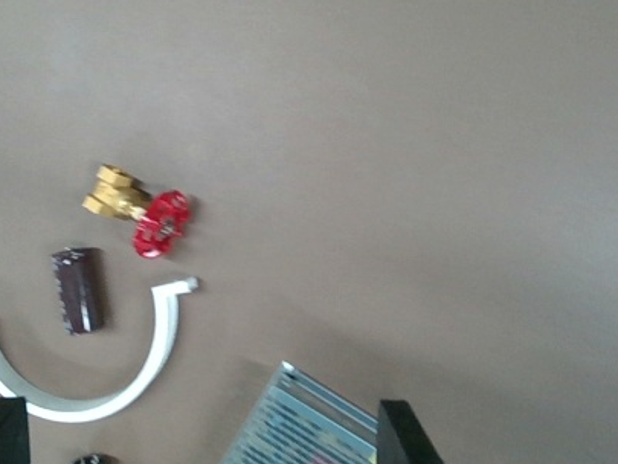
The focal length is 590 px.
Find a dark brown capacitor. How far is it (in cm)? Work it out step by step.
Position in the image: (77, 277)
Edge pixels: (74, 249), (80, 333)
Span in pixels = √((80 − 74)² + (333 − 249)²) = 84 px
Physical span ≈ 6.1 cm
Distance from the camera = focal length × physical span ÷ span in pixels = 590 × 6.1 ÷ 84 = 42.8 cm
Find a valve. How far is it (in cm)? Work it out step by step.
Position in the image: (118, 197)
Edge pixels: (92, 191), (181, 233)
Span in pixels = √((181 − 92)² + (233 − 191)²) = 98 px
Physical span ≈ 7.2 cm
Distance from the camera = focal length × physical span ÷ span in pixels = 590 × 7.2 ÷ 98 = 43.3 cm
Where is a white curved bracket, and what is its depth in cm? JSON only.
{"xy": [2, 376], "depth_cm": 45.4}
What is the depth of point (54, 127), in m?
0.454
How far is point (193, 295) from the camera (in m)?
0.444
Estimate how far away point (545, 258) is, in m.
0.402
